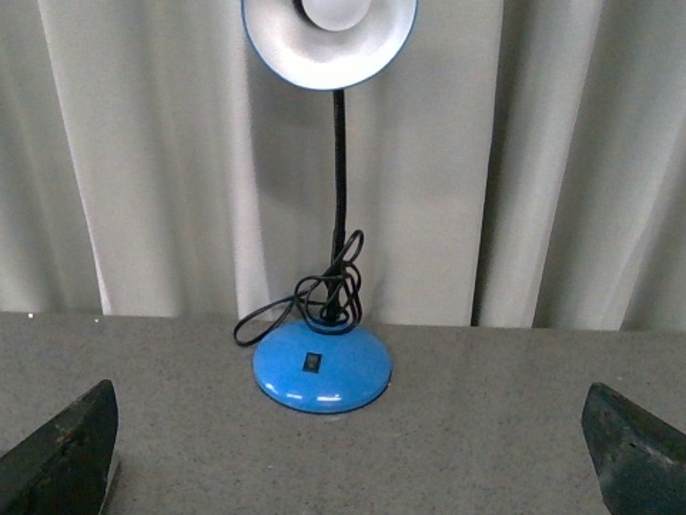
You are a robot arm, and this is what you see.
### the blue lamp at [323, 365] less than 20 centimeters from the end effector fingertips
No

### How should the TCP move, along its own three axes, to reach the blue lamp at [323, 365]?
Right by 1.9 centimeters; down by 27.8 centimeters; forward by 34.3 centimeters

